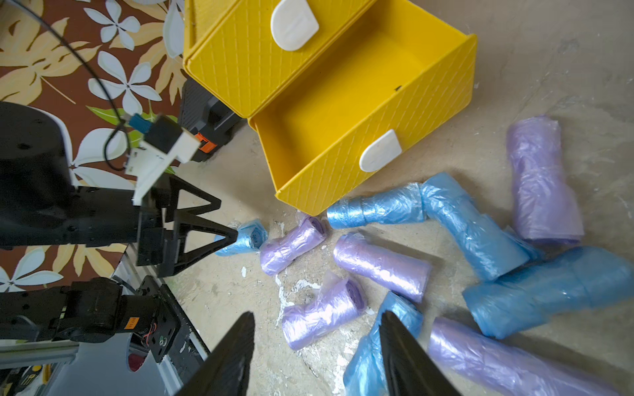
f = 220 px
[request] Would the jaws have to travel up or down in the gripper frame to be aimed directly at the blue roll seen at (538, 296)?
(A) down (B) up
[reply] A
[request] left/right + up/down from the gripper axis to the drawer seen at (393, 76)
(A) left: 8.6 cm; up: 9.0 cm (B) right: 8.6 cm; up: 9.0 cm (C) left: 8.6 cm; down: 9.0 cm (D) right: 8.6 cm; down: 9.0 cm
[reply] B
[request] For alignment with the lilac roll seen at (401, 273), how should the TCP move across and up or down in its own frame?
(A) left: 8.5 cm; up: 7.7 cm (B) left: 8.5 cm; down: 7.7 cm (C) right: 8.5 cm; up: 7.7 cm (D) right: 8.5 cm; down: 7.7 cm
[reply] D
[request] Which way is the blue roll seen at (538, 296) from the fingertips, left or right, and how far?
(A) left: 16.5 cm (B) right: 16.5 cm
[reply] B
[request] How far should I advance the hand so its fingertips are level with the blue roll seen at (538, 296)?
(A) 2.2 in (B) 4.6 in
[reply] A
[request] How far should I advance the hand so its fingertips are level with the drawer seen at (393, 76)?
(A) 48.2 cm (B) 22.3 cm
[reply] B
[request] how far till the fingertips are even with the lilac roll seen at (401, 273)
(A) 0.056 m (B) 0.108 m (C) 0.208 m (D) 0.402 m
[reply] B
